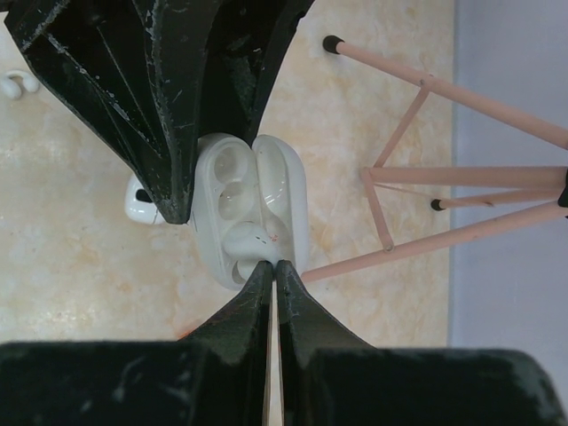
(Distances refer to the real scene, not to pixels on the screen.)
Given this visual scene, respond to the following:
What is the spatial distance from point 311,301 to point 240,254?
0.050 m

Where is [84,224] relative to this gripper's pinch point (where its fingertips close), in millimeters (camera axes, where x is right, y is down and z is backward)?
(-189, -10, -220)

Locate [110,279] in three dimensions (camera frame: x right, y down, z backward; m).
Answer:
(-0.174, 0.067, -0.385)

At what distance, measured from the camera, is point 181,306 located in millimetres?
423

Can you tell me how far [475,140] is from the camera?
606mm

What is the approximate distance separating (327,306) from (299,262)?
0.387 m

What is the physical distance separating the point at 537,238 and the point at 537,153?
0.120 m

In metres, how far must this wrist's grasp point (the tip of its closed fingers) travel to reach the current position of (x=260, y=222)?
0.019

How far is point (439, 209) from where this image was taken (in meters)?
0.598

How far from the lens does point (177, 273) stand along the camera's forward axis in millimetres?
417

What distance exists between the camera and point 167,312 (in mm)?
415

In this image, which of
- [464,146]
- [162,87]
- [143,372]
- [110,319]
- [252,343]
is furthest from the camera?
[464,146]

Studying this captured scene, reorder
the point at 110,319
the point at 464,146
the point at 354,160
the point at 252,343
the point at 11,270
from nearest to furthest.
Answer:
the point at 252,343 < the point at 11,270 < the point at 110,319 < the point at 354,160 < the point at 464,146

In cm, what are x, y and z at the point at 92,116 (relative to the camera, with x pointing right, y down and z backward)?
(-6.8, -3.4, -13.7)

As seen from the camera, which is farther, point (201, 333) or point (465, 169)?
point (465, 169)

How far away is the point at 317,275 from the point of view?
0.438 metres

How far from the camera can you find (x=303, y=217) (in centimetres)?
15.0

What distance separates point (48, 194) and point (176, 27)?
1.073 ft

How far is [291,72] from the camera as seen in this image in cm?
46.0

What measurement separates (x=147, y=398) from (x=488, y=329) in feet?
2.310

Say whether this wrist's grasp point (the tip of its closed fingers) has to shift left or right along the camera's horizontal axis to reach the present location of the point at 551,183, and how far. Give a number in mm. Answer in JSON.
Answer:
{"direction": "right", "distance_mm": 211}

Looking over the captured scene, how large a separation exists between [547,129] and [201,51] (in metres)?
0.291

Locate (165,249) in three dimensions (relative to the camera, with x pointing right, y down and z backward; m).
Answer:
(-0.126, 0.039, -0.408)

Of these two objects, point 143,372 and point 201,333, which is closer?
point 143,372

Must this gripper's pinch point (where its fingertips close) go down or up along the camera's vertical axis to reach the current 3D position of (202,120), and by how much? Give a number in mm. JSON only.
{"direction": "up", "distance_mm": 58}

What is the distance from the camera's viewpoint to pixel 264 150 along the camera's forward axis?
0.147 meters

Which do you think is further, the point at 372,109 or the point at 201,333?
the point at 372,109
